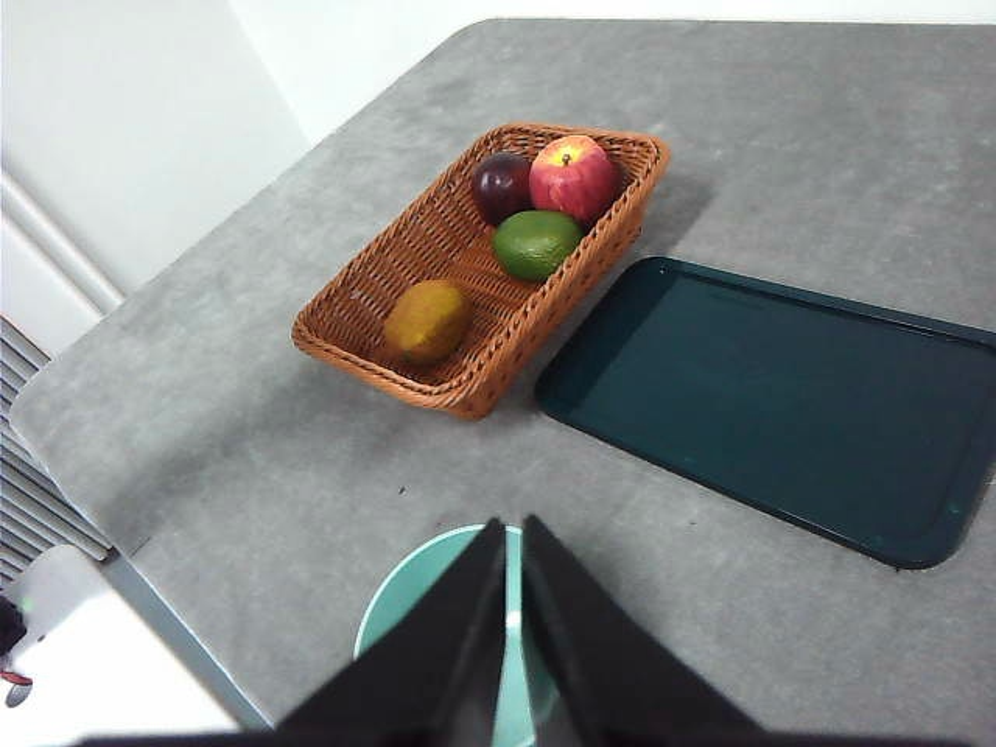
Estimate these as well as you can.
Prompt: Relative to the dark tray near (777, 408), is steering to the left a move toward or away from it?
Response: away from

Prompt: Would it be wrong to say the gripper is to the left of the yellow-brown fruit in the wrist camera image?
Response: yes

